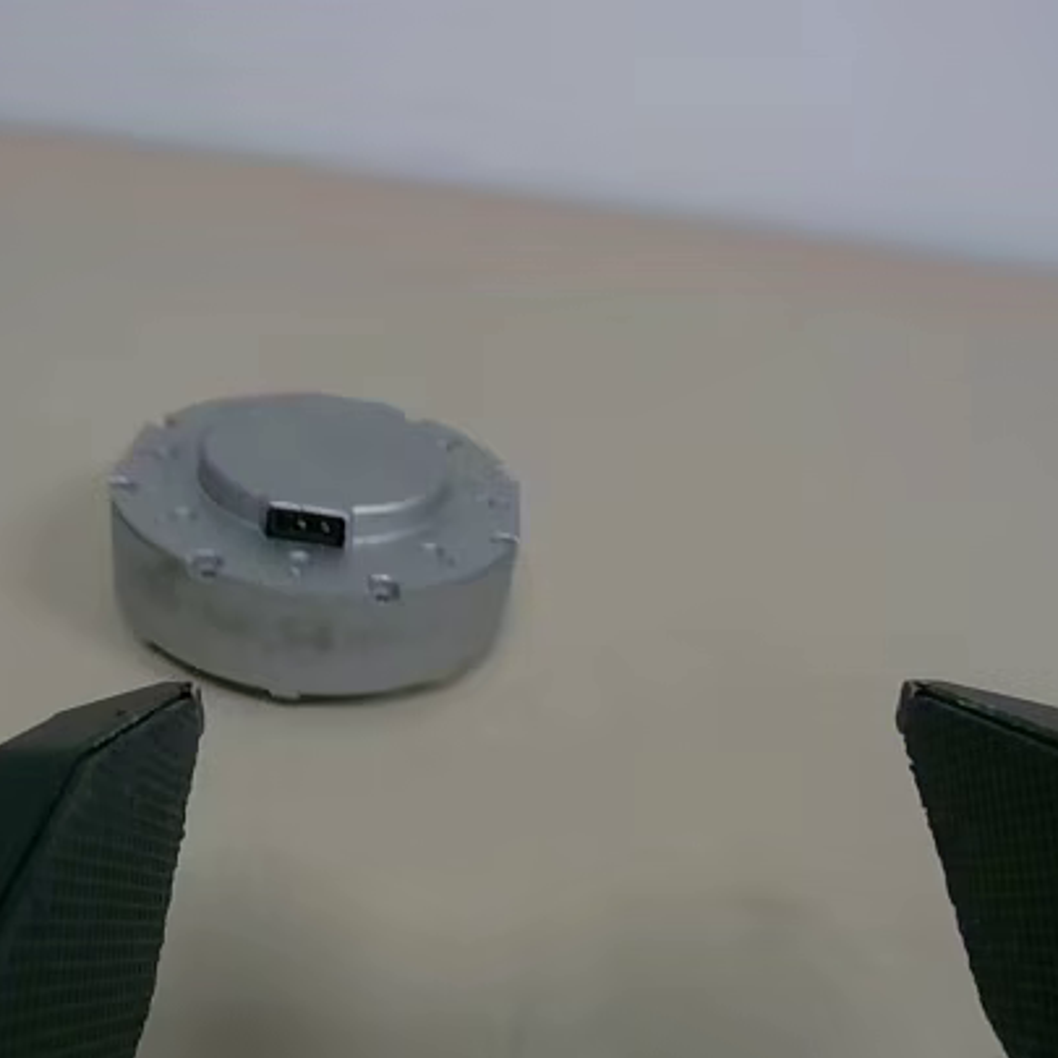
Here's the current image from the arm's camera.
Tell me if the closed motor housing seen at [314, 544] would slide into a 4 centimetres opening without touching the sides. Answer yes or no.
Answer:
No.
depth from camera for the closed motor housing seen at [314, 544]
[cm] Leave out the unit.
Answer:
19
